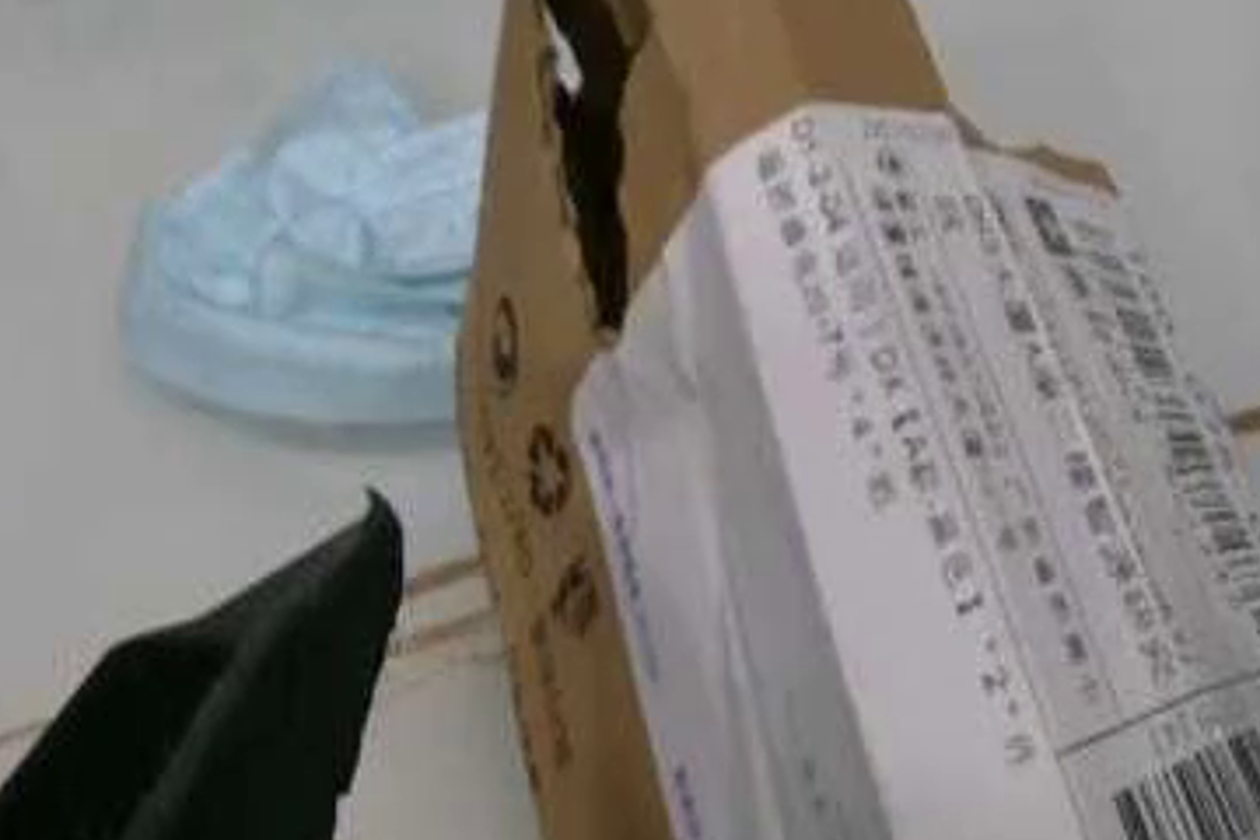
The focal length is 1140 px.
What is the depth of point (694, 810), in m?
0.125
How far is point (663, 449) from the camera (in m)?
0.129
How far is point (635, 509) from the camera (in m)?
0.133
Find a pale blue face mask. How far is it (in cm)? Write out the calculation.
Position in the image: (302, 278)
Opposite edges: (280, 414), (323, 81)
Apparent span = sqrt((323 - 280)^2 + (414 - 81)^2) = 336 px
Actual span: about 8.4 cm
Distance from the camera = focal length * actual span / apparent span = 1140 * 8.4 / 336 = 28.5 cm
